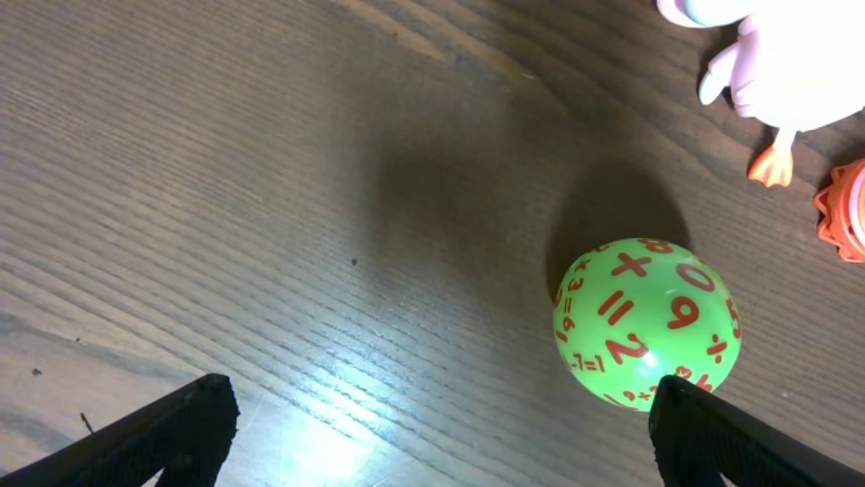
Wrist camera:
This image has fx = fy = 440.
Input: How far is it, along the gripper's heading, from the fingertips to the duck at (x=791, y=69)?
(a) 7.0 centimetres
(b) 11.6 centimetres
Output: b
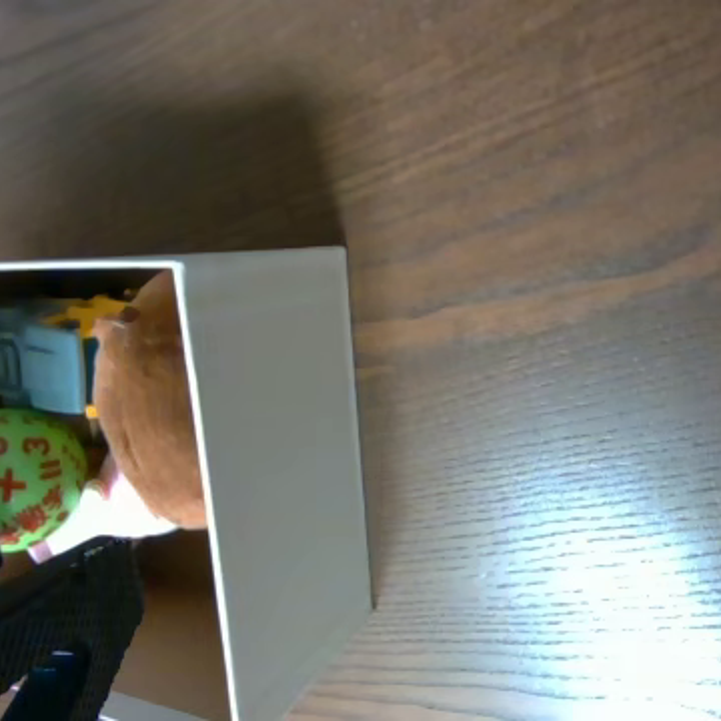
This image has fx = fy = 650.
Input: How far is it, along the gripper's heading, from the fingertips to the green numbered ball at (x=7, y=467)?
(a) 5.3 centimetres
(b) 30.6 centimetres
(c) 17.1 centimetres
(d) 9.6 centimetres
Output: c
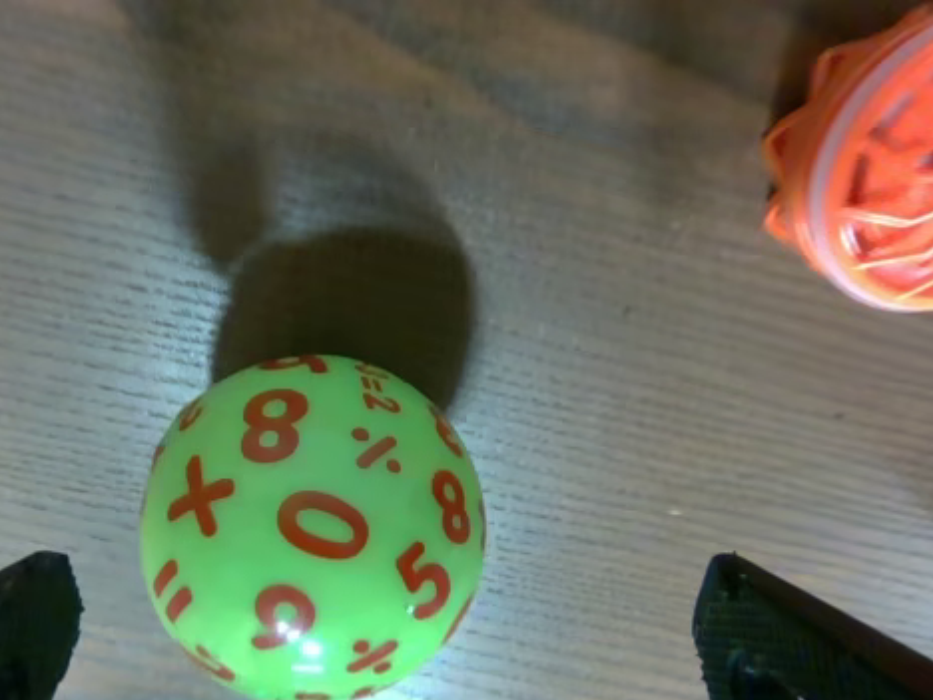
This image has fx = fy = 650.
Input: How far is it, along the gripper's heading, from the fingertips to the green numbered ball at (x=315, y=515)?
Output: 0.7 centimetres.
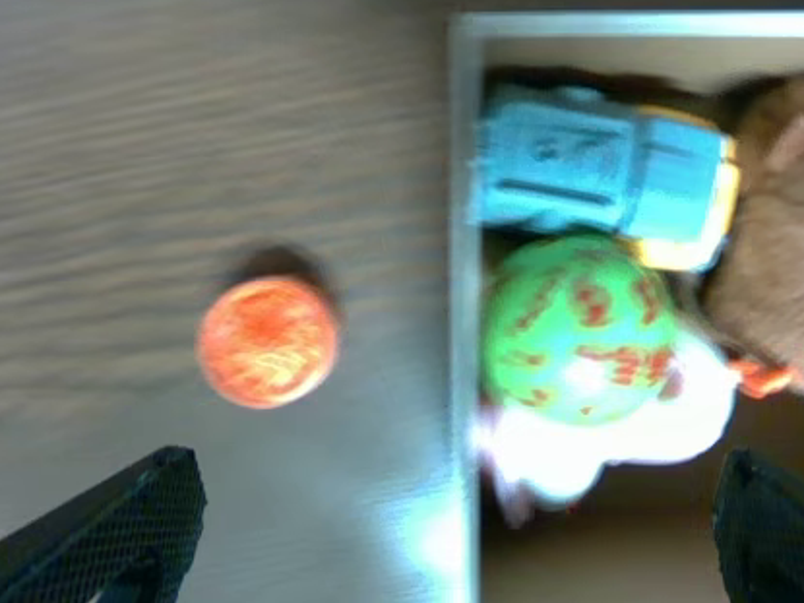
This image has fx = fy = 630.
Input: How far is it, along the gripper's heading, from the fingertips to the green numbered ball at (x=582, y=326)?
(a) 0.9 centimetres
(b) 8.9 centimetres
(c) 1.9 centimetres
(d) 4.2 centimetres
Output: b
